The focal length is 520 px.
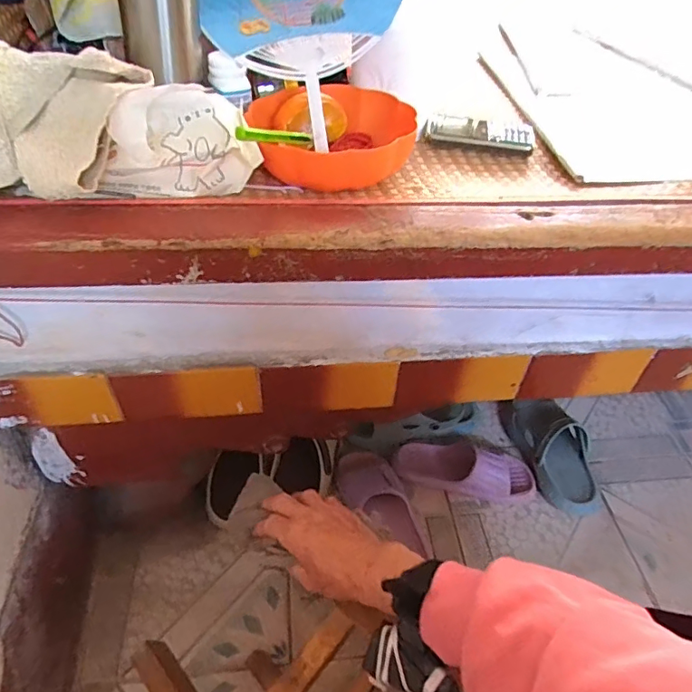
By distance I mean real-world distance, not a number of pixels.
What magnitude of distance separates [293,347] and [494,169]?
0.292 metres

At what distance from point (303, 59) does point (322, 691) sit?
2.613ft

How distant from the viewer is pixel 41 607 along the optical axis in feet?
2.074

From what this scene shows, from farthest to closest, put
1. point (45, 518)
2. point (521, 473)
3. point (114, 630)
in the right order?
point (521, 473) → point (114, 630) → point (45, 518)

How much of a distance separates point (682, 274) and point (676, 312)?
0.065 metres

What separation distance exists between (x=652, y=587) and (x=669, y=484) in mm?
220

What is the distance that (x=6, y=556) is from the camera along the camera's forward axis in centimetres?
57.4

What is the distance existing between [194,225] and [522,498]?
29.99 inches

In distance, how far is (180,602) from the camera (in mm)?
791

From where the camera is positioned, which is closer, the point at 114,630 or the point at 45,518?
the point at 45,518

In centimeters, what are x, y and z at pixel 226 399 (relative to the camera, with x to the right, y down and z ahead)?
(-12.8, 5.8, 55.5)

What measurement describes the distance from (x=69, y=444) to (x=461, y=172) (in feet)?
1.747

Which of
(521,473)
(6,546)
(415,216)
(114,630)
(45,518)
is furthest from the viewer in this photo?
(521,473)

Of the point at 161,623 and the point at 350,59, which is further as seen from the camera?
the point at 161,623

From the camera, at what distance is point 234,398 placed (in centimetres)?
55.6

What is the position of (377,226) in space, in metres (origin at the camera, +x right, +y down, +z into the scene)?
(0.027, -0.104, 0.449)

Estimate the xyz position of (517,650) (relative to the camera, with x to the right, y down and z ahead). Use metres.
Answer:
(0.105, 0.187, 0.317)

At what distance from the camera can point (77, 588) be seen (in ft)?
2.457

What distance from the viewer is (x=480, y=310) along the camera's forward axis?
1.764 feet

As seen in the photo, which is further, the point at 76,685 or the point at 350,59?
the point at 76,685

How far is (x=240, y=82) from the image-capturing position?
54.1cm

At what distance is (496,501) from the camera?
0.922 metres

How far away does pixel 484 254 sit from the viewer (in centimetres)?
45.5
